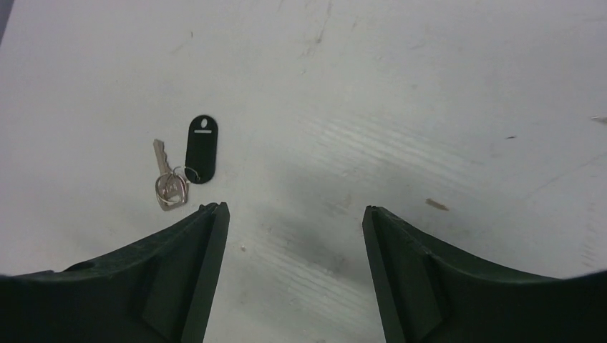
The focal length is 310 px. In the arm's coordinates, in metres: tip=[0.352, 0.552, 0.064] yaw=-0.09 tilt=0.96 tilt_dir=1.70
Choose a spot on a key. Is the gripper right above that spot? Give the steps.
Key: at (171, 186)
Where the gripper would land: (317, 204)
Gap right in the image ≈ -0.106 m
Gap up in the image ≈ 0.011 m
Image right, in the arm's axes = (cos(yaw), sin(yaw)) = (cos(-0.09), sin(-0.09)) = (0.996, -0.090)
Image up, in the arm's axes = (-sin(yaw), cos(yaw)) = (0.090, 0.996)
Move = gap right * image right + gap up * image up = -0.106 * (0.996, -0.090) + 0.011 * (0.090, 0.996) = (-0.105, 0.020) m
New position = tip + move = (0.352, 0.552) + (-0.105, 0.020) = (0.247, 0.572) m
Distance to move = sqrt((-0.105)^2 + 0.020^2) = 0.107 m
Lined up (within 0.02 m)? 0.107 >= 0.02, so no
